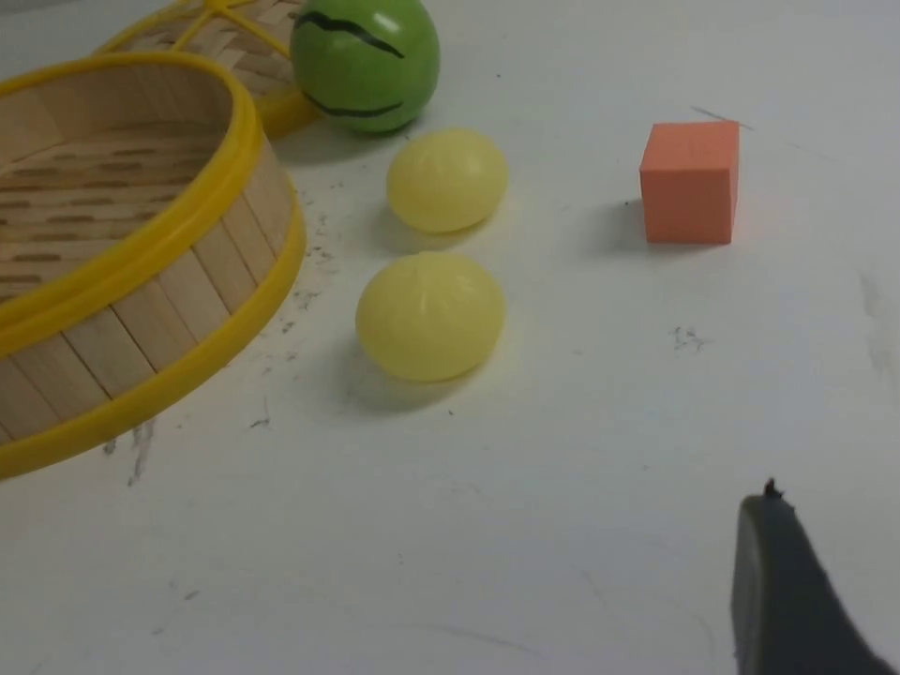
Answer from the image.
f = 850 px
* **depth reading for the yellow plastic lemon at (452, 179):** 0.358 meters
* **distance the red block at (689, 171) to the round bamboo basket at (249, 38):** 0.319 meters
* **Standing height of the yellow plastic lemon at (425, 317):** 0.037 meters
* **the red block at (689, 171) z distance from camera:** 0.320 meters
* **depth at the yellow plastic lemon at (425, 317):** 0.293 meters
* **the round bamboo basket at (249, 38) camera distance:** 0.510 meters
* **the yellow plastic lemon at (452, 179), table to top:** 0.038 meters
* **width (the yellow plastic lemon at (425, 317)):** 0.053 meters
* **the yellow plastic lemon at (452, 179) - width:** 0.053 meters
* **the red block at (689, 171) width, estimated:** 0.036 meters
